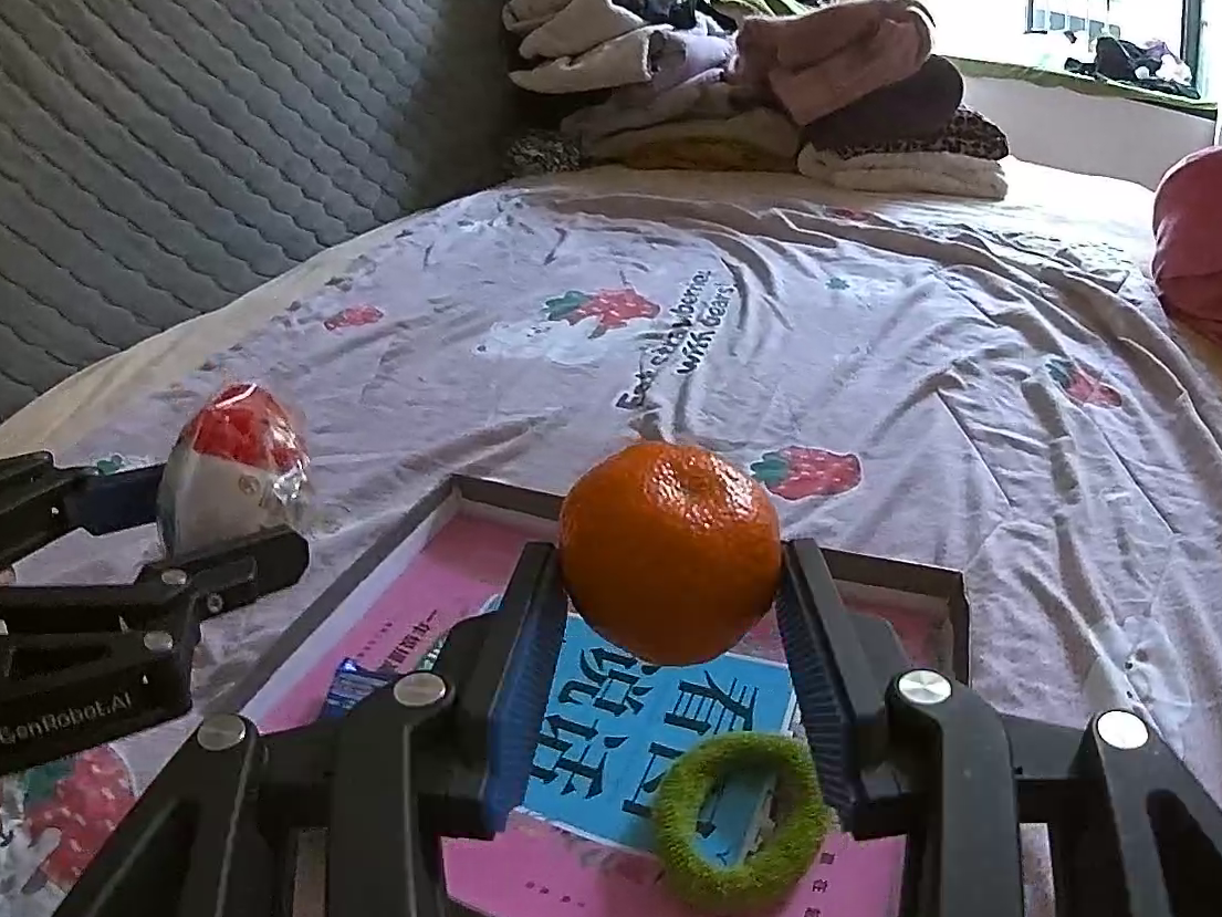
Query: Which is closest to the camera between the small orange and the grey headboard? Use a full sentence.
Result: Looking at the small orange and the grey headboard, what sits nearer the lens is the small orange.
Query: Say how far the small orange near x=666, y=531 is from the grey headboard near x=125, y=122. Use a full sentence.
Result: A string stretched from the small orange near x=666, y=531 to the grey headboard near x=125, y=122 would measure 35.8 inches.
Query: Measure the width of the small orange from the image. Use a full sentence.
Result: Edge to edge, the small orange spans 1.5 inches.
